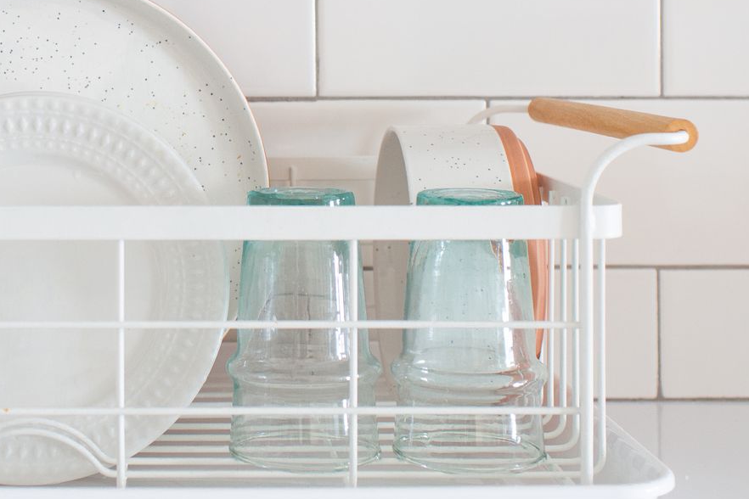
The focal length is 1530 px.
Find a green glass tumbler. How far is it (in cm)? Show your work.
Position in the image: (301, 348)
Edge pixels: (298, 187), (303, 470)
Size in pixels = sqrt((303 - 298)**2 + (470 - 187)**2) = 283 px
True size ~ 14.0 cm
Depth = focal length * true size / size in pixels = 1530 * 14.0 / 283 = 75.7 cm
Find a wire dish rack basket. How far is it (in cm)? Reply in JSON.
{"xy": [186, 473], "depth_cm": 69.9}
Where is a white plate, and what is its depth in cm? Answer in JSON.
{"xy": [26, 60], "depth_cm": 84.1}
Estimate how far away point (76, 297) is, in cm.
77.8
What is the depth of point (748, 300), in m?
0.96
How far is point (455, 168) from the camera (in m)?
0.81
